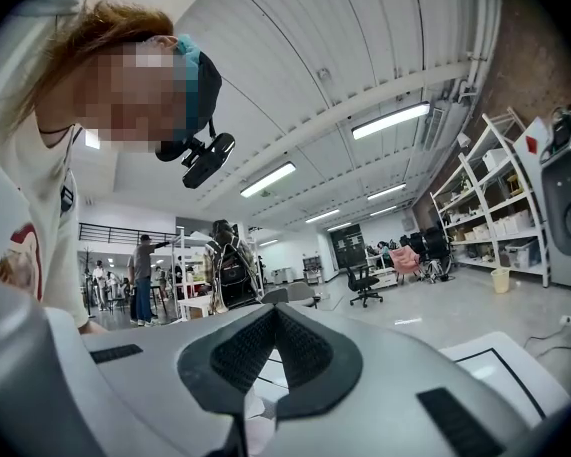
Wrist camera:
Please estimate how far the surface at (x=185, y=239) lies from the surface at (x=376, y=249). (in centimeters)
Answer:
581.2
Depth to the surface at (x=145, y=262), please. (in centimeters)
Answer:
208.9
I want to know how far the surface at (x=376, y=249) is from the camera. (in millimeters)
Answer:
5039
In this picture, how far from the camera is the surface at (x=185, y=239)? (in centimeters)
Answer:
256.2
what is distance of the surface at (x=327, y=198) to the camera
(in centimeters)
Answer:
485.7
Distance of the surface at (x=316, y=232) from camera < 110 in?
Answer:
no
